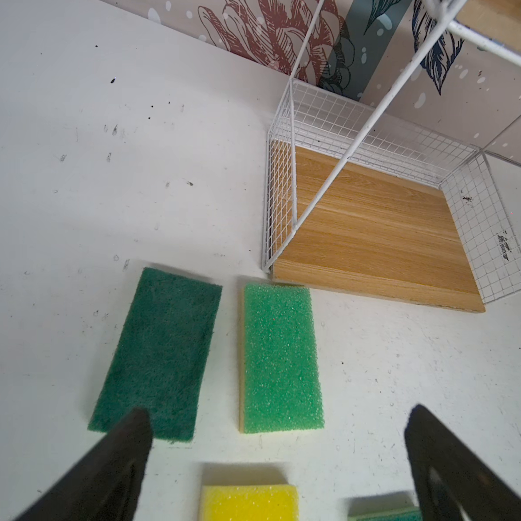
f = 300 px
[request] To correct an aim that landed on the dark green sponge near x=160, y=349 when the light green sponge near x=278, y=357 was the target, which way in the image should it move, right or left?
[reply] right
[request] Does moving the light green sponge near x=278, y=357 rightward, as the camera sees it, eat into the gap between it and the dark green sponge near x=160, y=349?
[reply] no
